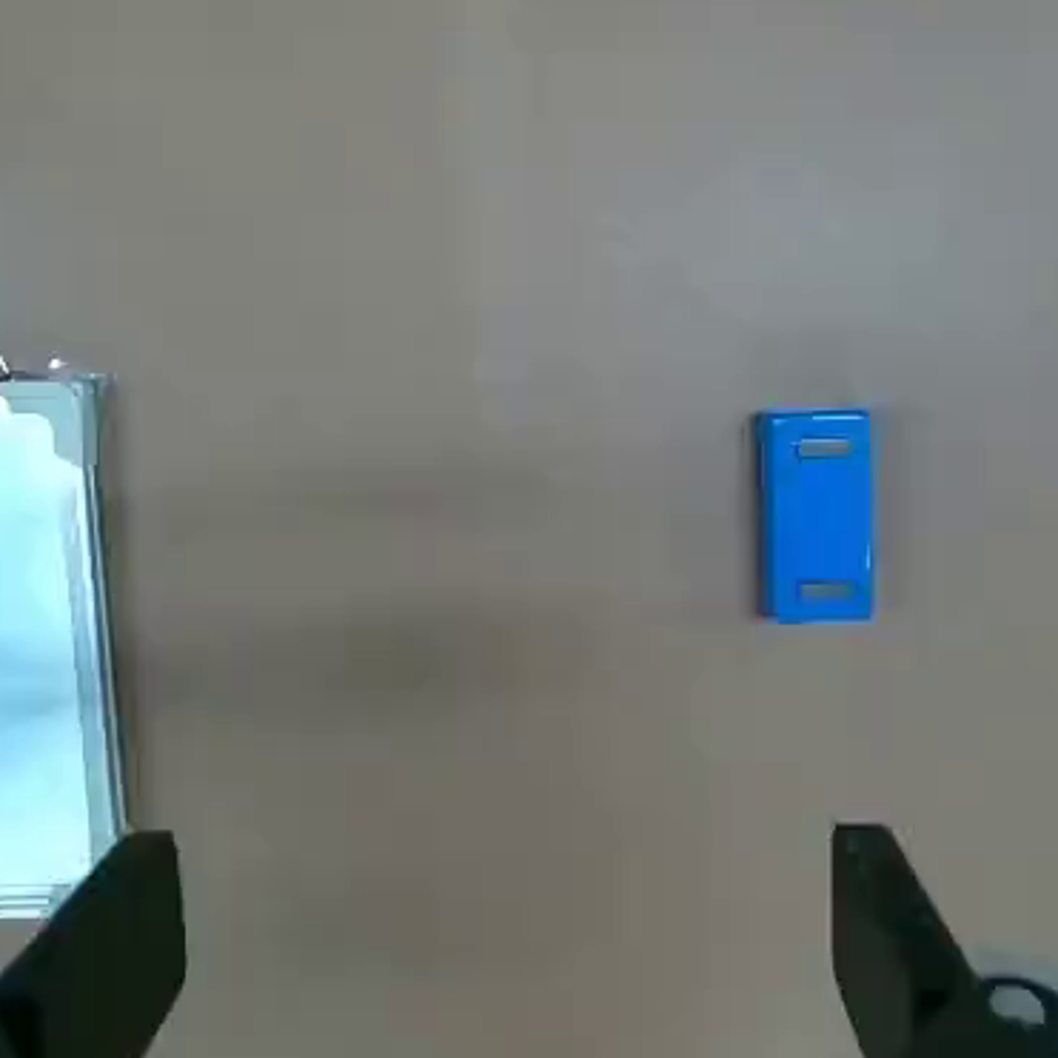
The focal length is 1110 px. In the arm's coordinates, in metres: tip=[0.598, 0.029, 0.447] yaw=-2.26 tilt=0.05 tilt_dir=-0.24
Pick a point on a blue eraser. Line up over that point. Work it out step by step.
Blue eraser: at (817, 454)
Going straight down, the gripper lands at: (582, 492)
Gap right in the image: about 0.119 m
Gap up in the image: about 0.021 m
Image right, in the arm's axes = (cos(yaw), sin(yaw)) = (cos(-2.26), sin(-2.26)) = (-0.636, -0.772)
Image up, in the arm's axes = (-sin(yaw), cos(yaw)) = (0.772, -0.636)
Move = gap right * image right + gap up * image up = 0.119 * (-0.636, -0.772) + 0.021 * (0.772, -0.636) = (-0.059, -0.105) m
New position = tip + move = (0.598, 0.029) + (-0.059, -0.105) = (0.539, -0.076) m
Distance to move = sqrt((-0.059)^2 + (-0.105)^2) = 0.120 m
Lined up before moving (within 0.02 m)? 0.120 >= 0.02, so no
